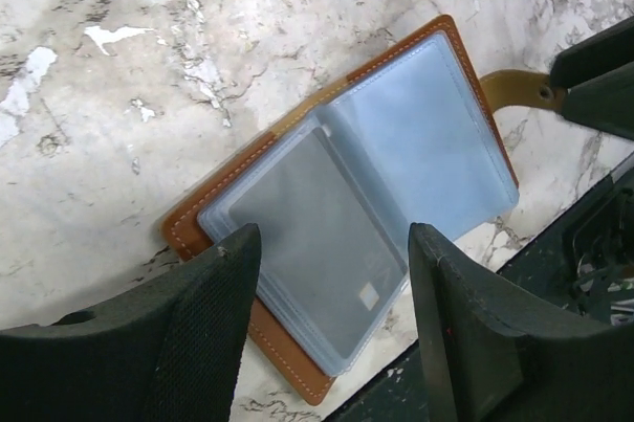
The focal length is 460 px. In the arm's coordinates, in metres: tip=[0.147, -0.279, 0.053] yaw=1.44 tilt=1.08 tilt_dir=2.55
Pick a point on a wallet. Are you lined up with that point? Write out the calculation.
Wallet: at (380, 159)
Spot straight below the gripper: (282, 227)
Offset right in the image: about 0.049 m
Offset up in the image: about 0.029 m
Image right, in the arm's axes = (cos(yaw), sin(yaw)) = (cos(1.44), sin(1.44)) = (0.130, 0.991)
Image up, in the arm's axes = (-sin(yaw), cos(yaw)) = (-0.991, 0.130)
Move = offset right * image right + offset up * image up = 0.049 * (0.130, 0.991) + 0.029 * (-0.991, 0.130) = (-0.022, 0.052) m
Goal = tip + move = (0.147, -0.279) + (-0.022, 0.052) = (0.125, -0.227) m
Length of the move = sqrt((-0.022)^2 + 0.052^2) = 0.056 m
Lined up (within 0.02 m)? 0.056 >= 0.02, so no
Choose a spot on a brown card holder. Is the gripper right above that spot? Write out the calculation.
Brown card holder: at (187, 238)
Spot straight below the gripper: (282, 227)
Offset right in the image: about -0.034 m
Offset up in the image: about -0.002 m
Image right, in the arm's axes = (cos(yaw), sin(yaw)) = (cos(1.44), sin(1.44)) = (0.130, 0.991)
Image up, in the arm's axes = (-sin(yaw), cos(yaw)) = (-0.991, 0.130)
Move = offset right * image right + offset up * image up = -0.034 * (0.130, 0.991) + (-0.002) * (-0.991, 0.130) = (-0.002, -0.034) m
Goal = tip + move = (0.147, -0.279) + (-0.002, -0.034) = (0.145, -0.313) m
Length of the move = sqrt((-0.002)^2 + (-0.034)^2) = 0.034 m
Lined up (within 0.02 m)? 0.034 >= 0.02, so no
